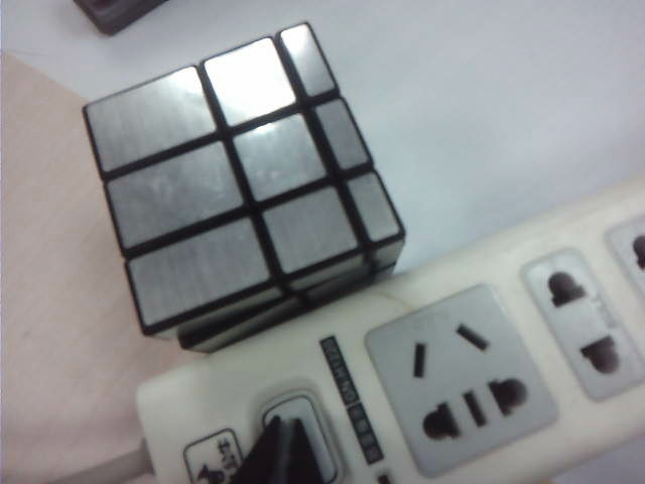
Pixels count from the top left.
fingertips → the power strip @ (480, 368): 5 centimeters
